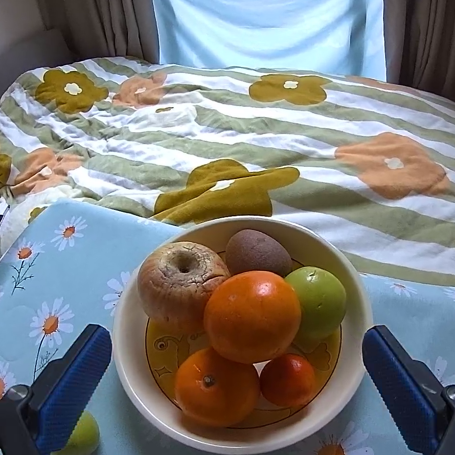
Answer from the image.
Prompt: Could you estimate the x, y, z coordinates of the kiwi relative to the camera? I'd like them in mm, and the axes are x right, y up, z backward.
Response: (19, -7, -241)

